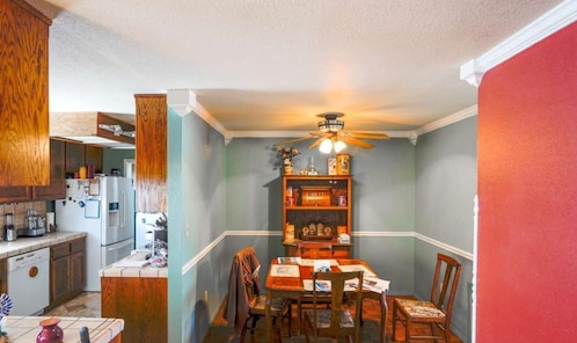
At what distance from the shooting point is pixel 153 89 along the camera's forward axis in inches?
110

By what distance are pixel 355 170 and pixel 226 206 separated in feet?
6.54

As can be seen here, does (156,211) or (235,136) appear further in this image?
(235,136)

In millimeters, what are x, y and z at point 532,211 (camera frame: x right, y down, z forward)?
(1073, 173, 1568)

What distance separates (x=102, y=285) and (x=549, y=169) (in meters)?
3.15

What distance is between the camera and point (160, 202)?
10.2ft

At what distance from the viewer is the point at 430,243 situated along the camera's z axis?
458cm

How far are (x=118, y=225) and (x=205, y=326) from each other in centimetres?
242

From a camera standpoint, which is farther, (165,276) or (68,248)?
(68,248)

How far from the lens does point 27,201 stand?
4199 millimetres

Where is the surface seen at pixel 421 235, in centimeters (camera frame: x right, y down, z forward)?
(183, 88, 490)

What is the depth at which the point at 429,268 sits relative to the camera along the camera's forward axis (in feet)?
15.2

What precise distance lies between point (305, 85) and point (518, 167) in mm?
1454

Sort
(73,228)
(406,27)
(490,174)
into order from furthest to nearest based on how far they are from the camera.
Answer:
(73,228), (490,174), (406,27)

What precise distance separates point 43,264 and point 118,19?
3877 mm

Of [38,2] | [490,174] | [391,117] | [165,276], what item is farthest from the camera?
[391,117]

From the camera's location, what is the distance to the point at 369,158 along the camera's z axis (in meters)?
5.16

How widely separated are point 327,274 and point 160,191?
1624 mm

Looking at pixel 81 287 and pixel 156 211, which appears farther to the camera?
pixel 81 287

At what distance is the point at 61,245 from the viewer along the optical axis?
4.43 meters

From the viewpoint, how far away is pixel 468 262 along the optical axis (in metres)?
3.59

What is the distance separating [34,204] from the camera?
15.2 feet

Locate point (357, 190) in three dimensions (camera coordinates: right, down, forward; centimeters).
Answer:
(102, 28, 518)
